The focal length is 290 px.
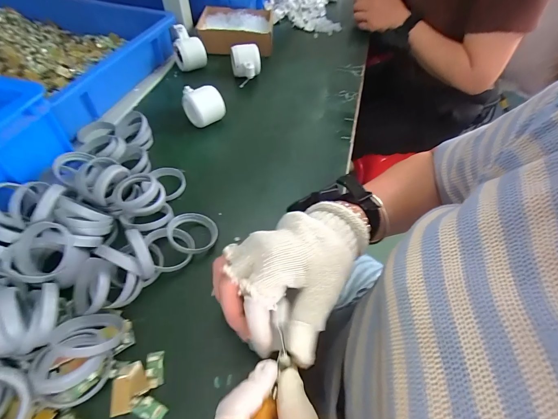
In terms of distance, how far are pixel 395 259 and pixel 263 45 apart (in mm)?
640

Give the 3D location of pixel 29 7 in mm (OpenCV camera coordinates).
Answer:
(-607, -490, 707)

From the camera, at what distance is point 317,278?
0.760 feet

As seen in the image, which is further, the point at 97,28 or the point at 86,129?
the point at 97,28

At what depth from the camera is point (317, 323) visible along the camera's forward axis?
0.742 feet

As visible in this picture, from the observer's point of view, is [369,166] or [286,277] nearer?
[286,277]

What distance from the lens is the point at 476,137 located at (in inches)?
11.49

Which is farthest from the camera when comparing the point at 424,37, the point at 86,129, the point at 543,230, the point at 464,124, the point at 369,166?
the point at 369,166

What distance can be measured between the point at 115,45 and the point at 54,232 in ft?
1.76

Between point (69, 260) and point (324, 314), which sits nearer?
point (324, 314)

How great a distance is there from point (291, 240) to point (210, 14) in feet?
2.43

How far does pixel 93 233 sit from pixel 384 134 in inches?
29.58

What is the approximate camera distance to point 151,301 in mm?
331

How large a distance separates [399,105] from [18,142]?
81.8 cm

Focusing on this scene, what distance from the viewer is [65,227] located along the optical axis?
0.33m

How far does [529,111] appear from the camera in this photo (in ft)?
0.75

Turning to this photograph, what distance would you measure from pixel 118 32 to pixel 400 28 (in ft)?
2.26

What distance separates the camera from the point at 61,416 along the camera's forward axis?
0.25 meters

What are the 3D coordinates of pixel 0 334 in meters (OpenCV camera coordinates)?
(-0.240, 0.107, 0.250)

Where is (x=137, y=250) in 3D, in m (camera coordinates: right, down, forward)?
(-0.156, 0.046, 0.321)

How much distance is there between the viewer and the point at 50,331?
0.27 meters

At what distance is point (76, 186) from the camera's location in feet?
1.23

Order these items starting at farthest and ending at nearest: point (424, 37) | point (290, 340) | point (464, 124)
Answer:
point (464, 124) → point (424, 37) → point (290, 340)
